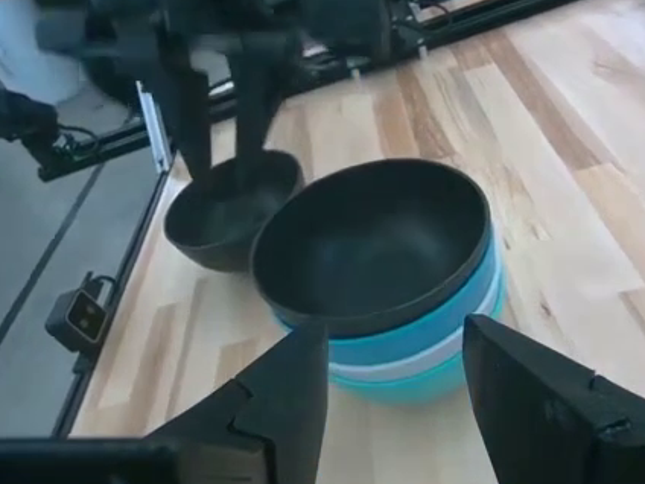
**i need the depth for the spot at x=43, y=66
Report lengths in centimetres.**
That's 386.0 centimetres.

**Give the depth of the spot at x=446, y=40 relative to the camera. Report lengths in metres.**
That's 0.755 metres.

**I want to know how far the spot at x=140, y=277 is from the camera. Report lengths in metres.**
Close to 0.584 metres.

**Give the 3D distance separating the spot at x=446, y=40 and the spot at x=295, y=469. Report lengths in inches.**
That's roughly 31.1 inches.

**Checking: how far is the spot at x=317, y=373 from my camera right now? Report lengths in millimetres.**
Roughly 83 millimetres from the viewpoint.

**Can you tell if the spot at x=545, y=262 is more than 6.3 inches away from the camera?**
yes

